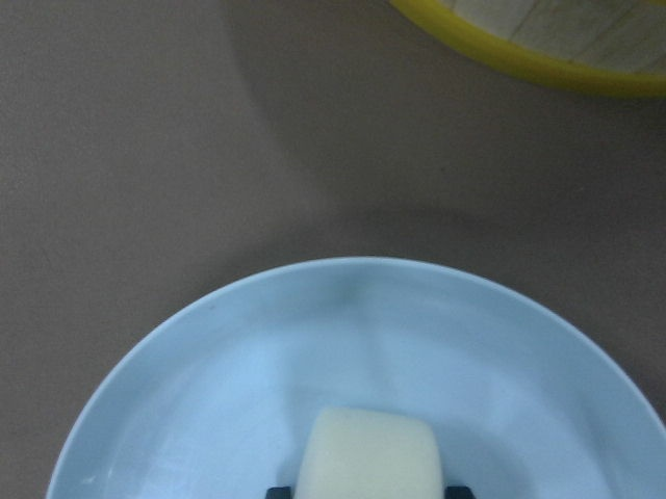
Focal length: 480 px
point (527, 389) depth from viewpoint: 14.5 cm
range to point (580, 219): 15.2 cm
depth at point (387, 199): 15.5 cm
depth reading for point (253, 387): 15.1 cm
